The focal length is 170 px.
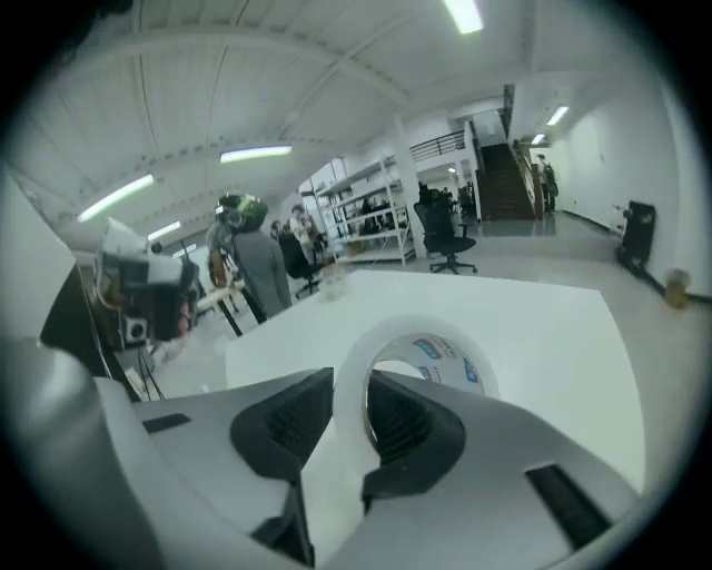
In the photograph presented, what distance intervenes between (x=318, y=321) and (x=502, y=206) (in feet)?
16.076

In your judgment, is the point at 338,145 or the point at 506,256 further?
the point at 338,145

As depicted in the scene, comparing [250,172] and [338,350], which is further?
[250,172]

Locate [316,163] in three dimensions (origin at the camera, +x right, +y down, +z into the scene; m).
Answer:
(-0.879, -2.814, 3.322)

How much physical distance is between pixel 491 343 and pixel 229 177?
13.440ft

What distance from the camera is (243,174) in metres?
2.601

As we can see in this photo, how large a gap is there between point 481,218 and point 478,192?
0.591m

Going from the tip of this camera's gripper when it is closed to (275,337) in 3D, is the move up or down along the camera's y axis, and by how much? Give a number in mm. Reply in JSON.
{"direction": "down", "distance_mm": 79}

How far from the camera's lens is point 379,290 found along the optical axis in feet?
1.529

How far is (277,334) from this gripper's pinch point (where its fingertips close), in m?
0.355

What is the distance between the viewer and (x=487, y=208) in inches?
119.05

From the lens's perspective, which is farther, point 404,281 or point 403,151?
point 403,151

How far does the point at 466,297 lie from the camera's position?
0.322m

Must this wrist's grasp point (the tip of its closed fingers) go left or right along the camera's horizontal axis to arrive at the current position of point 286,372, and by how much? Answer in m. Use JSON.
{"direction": "left", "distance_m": 0.118}

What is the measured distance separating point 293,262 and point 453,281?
2575 mm

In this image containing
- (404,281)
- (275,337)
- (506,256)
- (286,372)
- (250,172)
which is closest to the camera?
(286,372)

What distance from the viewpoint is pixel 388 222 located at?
2989 millimetres

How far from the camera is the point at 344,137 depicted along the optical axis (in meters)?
2.564

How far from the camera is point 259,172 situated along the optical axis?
280.9 centimetres

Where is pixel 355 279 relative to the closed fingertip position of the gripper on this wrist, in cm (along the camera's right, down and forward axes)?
(1.0, -7.1, 47.6)

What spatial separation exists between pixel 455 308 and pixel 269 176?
4.368 meters

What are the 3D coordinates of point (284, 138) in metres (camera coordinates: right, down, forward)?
(-1.122, -2.336, 2.051)

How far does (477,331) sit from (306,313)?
1.337 ft

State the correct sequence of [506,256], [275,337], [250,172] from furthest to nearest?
[250,172] → [506,256] → [275,337]

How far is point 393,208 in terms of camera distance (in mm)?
2386

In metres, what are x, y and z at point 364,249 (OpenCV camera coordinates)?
(0.220, -0.804, 3.776)

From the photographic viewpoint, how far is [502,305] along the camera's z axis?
0.259 metres
